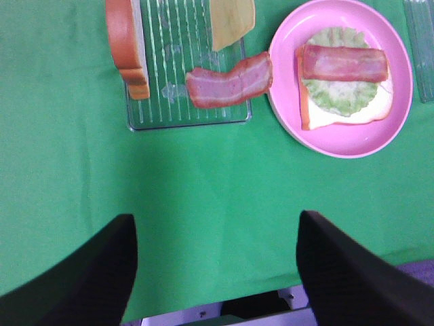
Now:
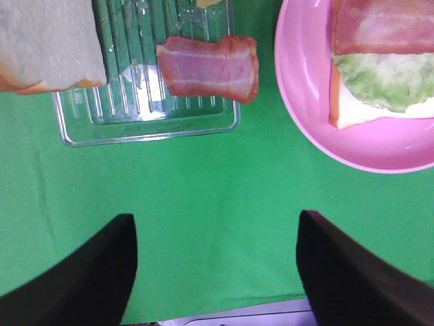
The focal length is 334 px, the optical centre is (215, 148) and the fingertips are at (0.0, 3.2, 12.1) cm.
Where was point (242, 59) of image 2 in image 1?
[258, 68]
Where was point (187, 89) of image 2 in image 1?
[206, 103]
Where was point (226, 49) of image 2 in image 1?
[241, 68]
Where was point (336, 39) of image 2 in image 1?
[303, 69]
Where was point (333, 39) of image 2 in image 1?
[301, 71]
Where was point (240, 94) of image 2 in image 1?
[256, 91]
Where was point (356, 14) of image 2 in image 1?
[313, 56]
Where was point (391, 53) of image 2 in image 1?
[335, 80]
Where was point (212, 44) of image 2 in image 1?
[223, 74]
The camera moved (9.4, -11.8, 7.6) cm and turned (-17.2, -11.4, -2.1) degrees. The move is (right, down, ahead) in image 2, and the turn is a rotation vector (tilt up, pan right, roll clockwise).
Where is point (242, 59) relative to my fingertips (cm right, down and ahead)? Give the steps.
Match in image 1: (258, 68)
Lens distortion: small
Without the rotation = (258, 68) rotated by (17.2, 11.4, 2.1) degrees = (345, -55)
Shift in y = -55 - 59 = -114 px
Pixels from centre = -55 - 148 = -203 px
Depth = (focal length * move down - pixels from centre * move ahead) / shift = (334 * (-11.8) - (-203) * 7.6) / (-114) = (-3941.2 - (-1542.8)) / (-114) = -2398.4 / (-114) = 21.0 cm
Right of the camera = (x - centre x) * depth / focal length = (242 - 215) * 21.0 / 334 = 1.7 cm
Down from the camera = (y - centre y) * depth / focal length = (59 - 148) * 21.0 / 334 = -5.6 cm
Offset = (right, down, depth) - fingertips = (1.7, -5.6, 21.0) - (0.0, 3.2, 12.1) = (1.7, -8.8, 8.9) cm
Between the fingers? no
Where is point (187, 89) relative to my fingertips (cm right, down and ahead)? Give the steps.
Match in image 1: (206, 103)
Lens distortion: small
Without the rotation = (206, 103) rotated by (17.2, 11.4, 2.1) degrees = (280, -8)
Shift in y = -8 - 89 = -97 px
Pixels from centre = -8 - 148 = -156 px
Depth = (focal length * move down - pixels from centre * move ahead) / shift = (334 * (-11.8) - (-156) * 7.6) / (-97) = (-3941.2 - (-1185.6)) / (-97) = -2755.6 / (-97) = 28.4 cm
Right of the camera = (x - centre x) * depth / focal length = (187 - 215) * 28.4 / 334 = -2.4 cm
Down from the camera = (y - centre y) * depth / focal length = (89 - 148) * 28.4 / 334 = -5.0 cm
Offset = (right, down, depth) - fingertips = (-2.4, -5.0, 28.4) - (0.0, 3.2, 12.1) = (-2.4, -8.2, 16.3) cm
Between the fingers? no
